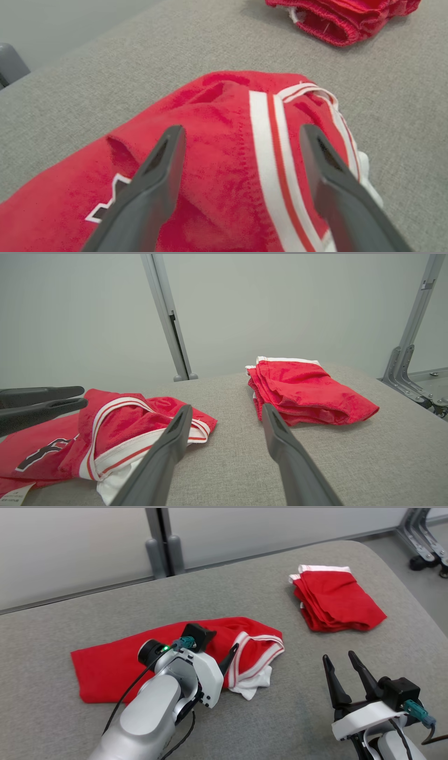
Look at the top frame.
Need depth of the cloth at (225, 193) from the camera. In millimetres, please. 113
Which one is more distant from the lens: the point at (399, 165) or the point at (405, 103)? point at (405, 103)
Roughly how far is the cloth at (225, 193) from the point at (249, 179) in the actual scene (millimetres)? 10
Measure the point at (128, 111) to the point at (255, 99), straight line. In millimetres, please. 140
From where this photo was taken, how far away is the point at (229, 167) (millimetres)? 114
